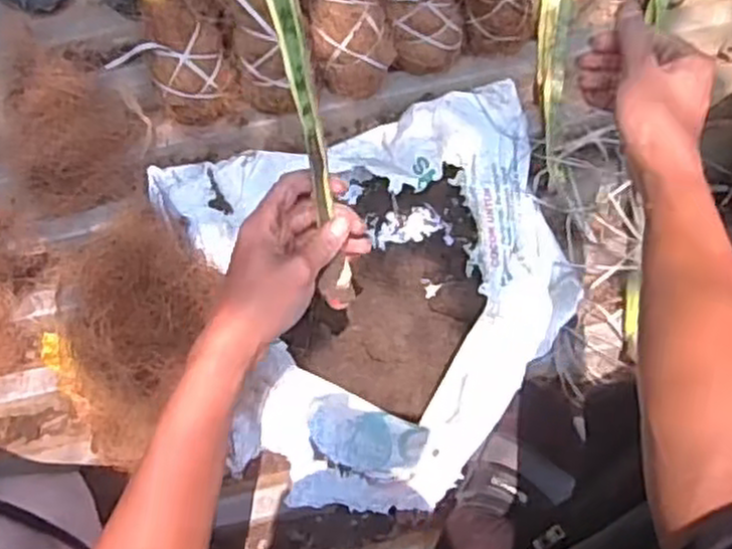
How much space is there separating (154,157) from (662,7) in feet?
1.924

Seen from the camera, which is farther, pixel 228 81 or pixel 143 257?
pixel 228 81

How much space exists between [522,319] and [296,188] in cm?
28.3

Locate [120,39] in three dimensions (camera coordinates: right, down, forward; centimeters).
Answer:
(-29.7, -28.4, 91.9)

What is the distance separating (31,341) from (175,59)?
324 mm

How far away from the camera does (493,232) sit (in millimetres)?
750

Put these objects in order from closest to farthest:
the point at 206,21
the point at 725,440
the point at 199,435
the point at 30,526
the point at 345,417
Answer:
the point at 725,440 → the point at 199,435 → the point at 30,526 → the point at 345,417 → the point at 206,21

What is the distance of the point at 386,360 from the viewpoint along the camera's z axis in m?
0.734

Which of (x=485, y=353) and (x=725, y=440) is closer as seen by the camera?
(x=725, y=440)

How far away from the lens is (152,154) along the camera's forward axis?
83.4 cm

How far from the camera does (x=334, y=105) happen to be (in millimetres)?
833

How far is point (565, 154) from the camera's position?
0.806 m

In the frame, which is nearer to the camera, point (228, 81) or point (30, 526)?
point (30, 526)

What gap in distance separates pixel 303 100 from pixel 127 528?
0.934 ft

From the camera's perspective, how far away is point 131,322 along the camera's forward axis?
70.7 cm

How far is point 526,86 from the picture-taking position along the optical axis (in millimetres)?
864

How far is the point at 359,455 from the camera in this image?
0.689 meters

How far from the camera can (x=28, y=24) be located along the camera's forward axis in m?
0.857

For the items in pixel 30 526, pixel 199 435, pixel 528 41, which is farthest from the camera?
pixel 528 41

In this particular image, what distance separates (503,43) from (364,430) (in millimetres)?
456

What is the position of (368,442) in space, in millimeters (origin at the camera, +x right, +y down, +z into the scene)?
(2, 149, 678)

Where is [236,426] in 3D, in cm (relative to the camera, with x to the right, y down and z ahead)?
(-12.4, 14.6, 73.3)

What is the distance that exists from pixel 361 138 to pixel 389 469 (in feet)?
1.160
